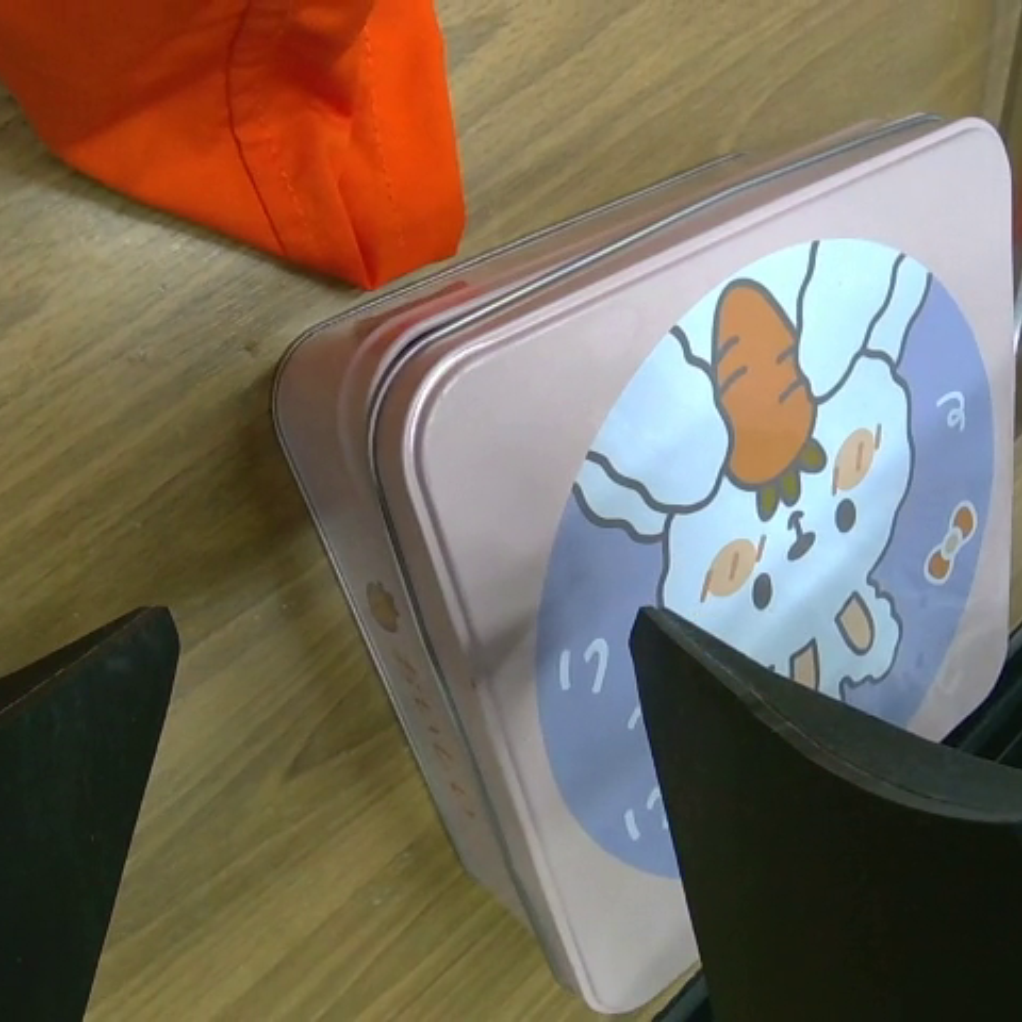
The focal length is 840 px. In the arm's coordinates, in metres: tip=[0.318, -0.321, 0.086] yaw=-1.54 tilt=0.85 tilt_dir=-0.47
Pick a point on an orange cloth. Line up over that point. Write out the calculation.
Orange cloth: at (282, 122)
Where the gripper would land: (280, 560)
Gap right in the picture ≈ -0.003 m
Gap up in the picture ≈ 0.098 m
Picture right, in the arm's axes = (cos(yaw), sin(yaw)) = (cos(-1.54), sin(-1.54)) = (0.031, -1.000)
Picture up, in the arm's axes = (-sin(yaw), cos(yaw)) = (1.000, 0.031)
Move = gap right × picture right + gap up × picture up = -0.003 × (0.031, -1.000) + 0.098 × (1.000, 0.031) = (0.098, 0.006) m
New position = tip + move = (0.318, -0.321) + (0.098, 0.006) = (0.416, -0.315) m
Distance to move = √(0.098² + 0.006²) = 0.098 m
Lined up to begin with (within 0.02 m)? 0.098 ≥ 0.02, so no
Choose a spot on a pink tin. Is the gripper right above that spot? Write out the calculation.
Pink tin: at (716, 399)
Where the gripper would land: (280, 560)
Gap right in the picture ≈ 0.073 m
Gap up in the picture ≈ 0.040 m
Picture right, in the arm's axes = (cos(yaw), sin(yaw)) = (cos(-1.54), sin(-1.54)) = (0.031, -1.000)
Picture up, in the arm's axes = (-sin(yaw), cos(yaw)) = (1.000, 0.031)
Move = gap right × picture right + gap up × picture up = 0.073 × (0.031, -1.000) + 0.040 × (1.000, 0.031) = (0.042, -0.072) m
New position = tip + move = (0.318, -0.321) + (0.042, -0.072) = (0.360, -0.393) m
Distance to move = √(0.042² + (-0.072)²) = 0.083 m
Lined up (within 0.02 m)? 0.083 ≥ 0.02, so no
